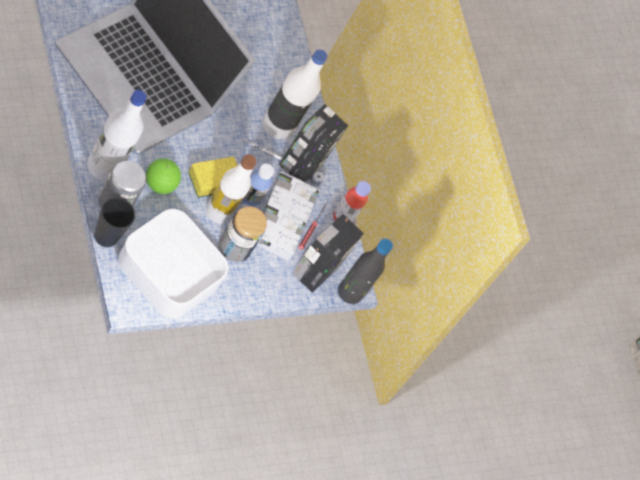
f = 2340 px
What depth would a depth sensor at the camera report for the bottle @ (231, 191) in feet? No need to be exact. Return JSON.
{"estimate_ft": 16}

Let me check the distance from the surface at (93, 89) to the box @ (327, 253). Use feet. No need to be exact. Return JSON.
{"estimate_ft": 2}

Checking: how far is the box @ (327, 253) from my camera right now in feet? No need to be exact. Return JSON.
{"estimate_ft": 16}

Checking: how far is the jar @ (243, 234) from my camera right now in feet? No need to be exact. Return JSON.
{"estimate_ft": 16}

distance from camera to the surface at (291, 193) in feet? No need to be exact. Return JSON.
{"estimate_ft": 17}

